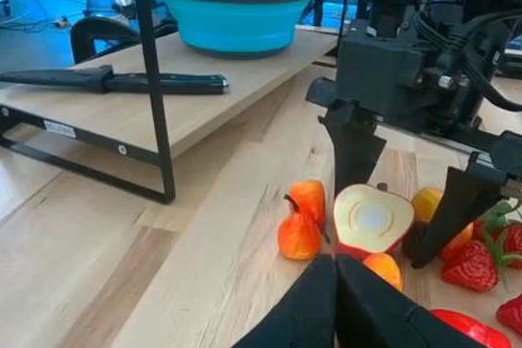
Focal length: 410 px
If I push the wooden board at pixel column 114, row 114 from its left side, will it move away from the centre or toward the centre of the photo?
toward the centre
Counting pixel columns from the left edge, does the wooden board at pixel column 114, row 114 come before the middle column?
yes
